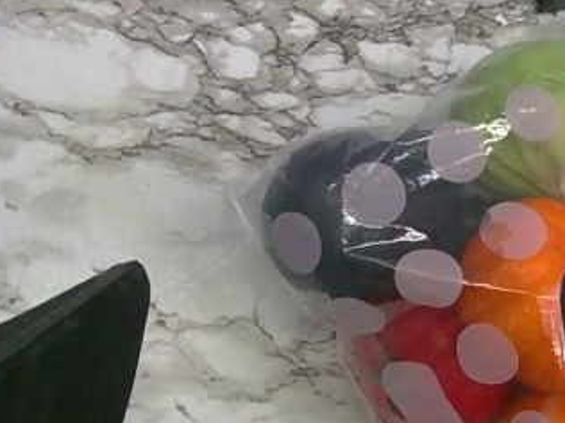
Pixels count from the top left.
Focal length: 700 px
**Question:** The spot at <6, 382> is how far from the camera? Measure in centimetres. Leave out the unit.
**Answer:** 10.0

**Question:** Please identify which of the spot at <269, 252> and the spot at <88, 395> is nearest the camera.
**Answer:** spot at <88, 395>

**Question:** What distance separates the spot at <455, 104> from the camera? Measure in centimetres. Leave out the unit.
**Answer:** 29.1

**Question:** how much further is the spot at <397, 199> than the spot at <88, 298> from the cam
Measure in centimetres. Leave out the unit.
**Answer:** 15.0

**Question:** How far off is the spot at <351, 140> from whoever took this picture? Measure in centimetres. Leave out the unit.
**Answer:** 29.1

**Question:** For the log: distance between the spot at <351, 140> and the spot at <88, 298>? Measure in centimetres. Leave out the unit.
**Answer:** 18.1

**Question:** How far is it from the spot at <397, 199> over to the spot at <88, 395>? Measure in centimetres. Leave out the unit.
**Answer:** 17.4

